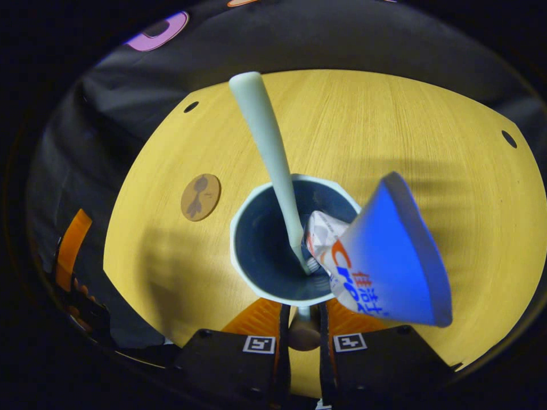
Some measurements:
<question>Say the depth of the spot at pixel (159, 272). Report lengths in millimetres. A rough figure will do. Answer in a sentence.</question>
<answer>The spot at pixel (159, 272) sits 275 mm from the camera.</answer>
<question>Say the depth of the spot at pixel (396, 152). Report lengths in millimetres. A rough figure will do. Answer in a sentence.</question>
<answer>The spot at pixel (396, 152) sits 197 mm from the camera.</answer>
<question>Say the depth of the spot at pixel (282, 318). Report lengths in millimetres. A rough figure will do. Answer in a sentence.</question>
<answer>The spot at pixel (282, 318) sits 84 mm from the camera.</answer>
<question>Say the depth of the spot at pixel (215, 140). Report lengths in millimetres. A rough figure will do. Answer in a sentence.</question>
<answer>The spot at pixel (215, 140) sits 331 mm from the camera.</answer>
